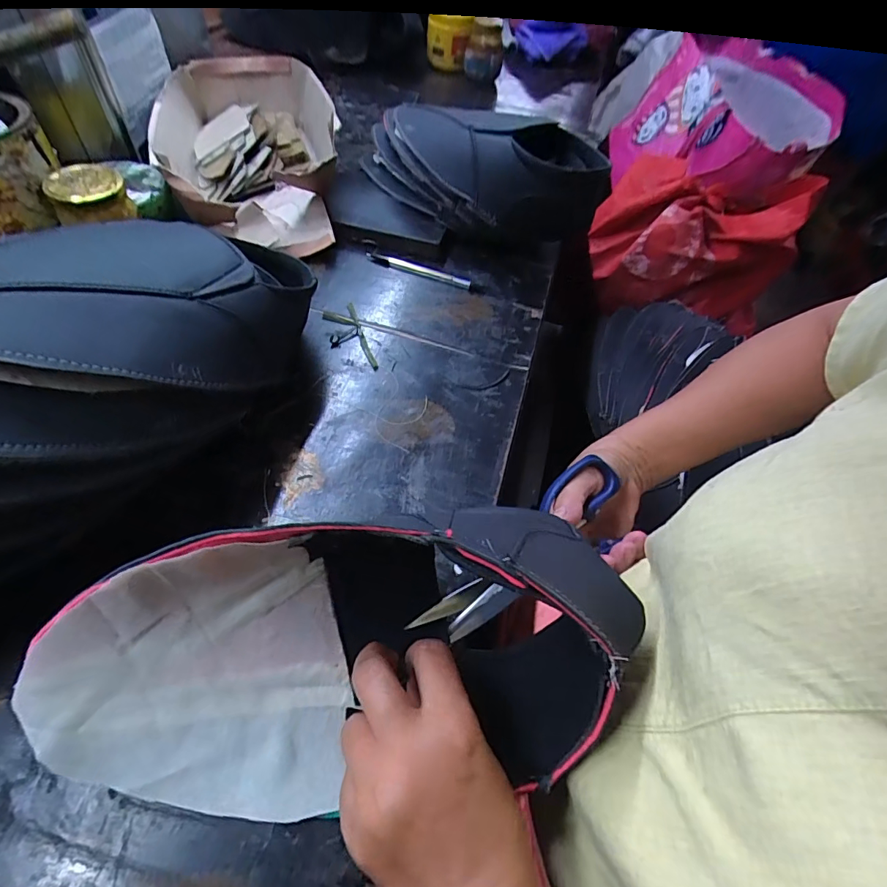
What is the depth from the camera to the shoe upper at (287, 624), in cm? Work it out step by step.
Edges: (11, 707), (645, 632)
Physical span across the line of sight ≈ 31.7 cm
Span in the image = √((645 - 11)² + (707 - 632)²) = 638 px
Focal length ≈ 470 px
Distance from the camera = focal length × physical span / span in the image = 470 × 31.7 / 638 = 23.4 cm
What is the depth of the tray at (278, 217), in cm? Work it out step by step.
Edges: (288, 56), (289, 255)
Physical span across the line of sight ≈ 25.6 cm
Span in the image = √((289 - 288)² + (255 - 56)²) = 199 px
Distance from the camera = focal length × physical span / span in the image = 470 × 25.6 / 199 = 60.5 cm
